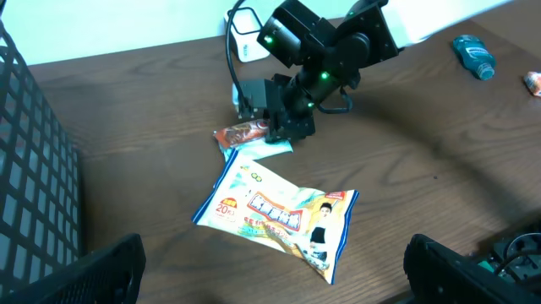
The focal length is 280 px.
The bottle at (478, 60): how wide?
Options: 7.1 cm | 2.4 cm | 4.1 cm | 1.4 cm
7.1 cm
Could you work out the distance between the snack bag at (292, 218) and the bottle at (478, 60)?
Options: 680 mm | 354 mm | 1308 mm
680 mm
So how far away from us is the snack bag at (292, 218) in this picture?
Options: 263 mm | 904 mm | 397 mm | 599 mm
397 mm
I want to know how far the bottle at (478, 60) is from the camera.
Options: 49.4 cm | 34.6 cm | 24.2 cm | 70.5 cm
70.5 cm
